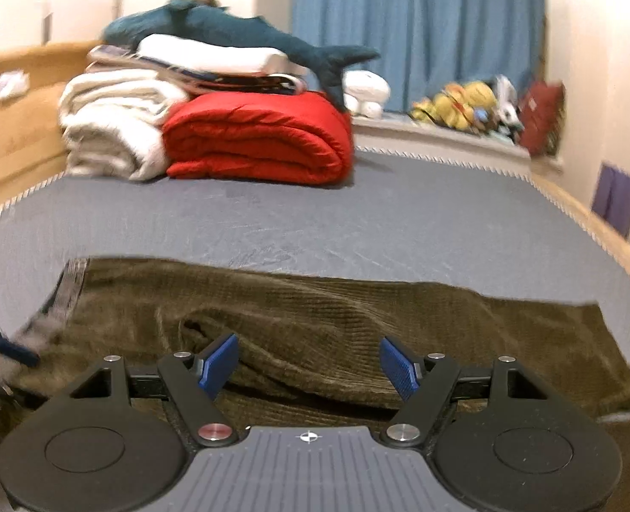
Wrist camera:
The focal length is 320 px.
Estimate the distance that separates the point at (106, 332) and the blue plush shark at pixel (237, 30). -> approximately 1061 mm
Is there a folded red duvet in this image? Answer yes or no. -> yes
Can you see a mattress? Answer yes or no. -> yes
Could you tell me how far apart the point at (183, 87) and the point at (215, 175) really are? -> approximately 348 mm
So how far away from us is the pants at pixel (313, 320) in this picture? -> approximately 411 mm
